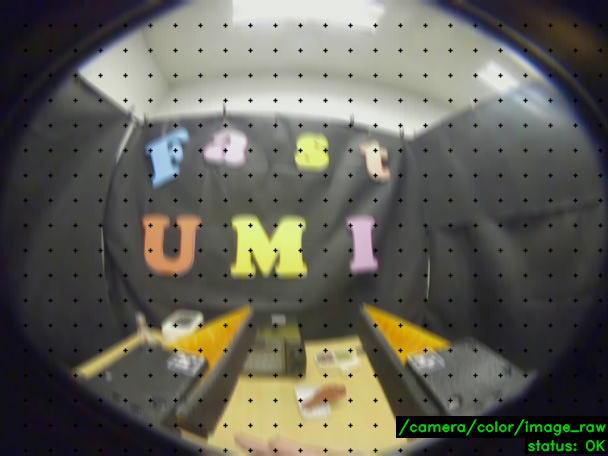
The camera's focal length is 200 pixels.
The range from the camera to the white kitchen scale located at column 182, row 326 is 22.3 in.
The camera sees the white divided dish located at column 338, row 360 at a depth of 23.4 in.
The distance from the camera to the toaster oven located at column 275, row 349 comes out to 18.5 in.
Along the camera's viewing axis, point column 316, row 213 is 39.6 in out.
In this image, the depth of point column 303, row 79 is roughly 63.8 in.
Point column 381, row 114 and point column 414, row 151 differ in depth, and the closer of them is point column 414, row 151.
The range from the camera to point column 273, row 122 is 41.8 in.
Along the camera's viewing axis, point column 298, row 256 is 37.0 in out.
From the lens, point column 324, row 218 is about 39.4 in away.
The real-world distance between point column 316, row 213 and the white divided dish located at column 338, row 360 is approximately 30.6 in.
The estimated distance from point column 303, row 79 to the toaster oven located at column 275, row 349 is 99.2 in.
